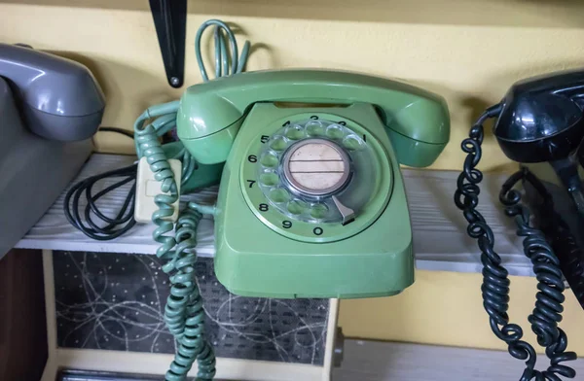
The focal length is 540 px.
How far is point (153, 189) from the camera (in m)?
0.607
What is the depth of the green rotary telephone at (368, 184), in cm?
54.2
